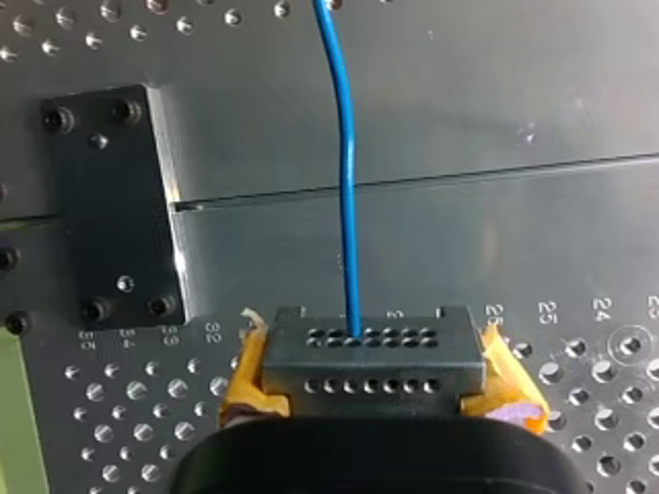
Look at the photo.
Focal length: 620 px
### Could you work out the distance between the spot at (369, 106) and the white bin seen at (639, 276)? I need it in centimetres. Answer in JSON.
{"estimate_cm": null}

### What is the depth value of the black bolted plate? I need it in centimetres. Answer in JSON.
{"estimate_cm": 26.6}

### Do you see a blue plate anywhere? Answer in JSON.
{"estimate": false}

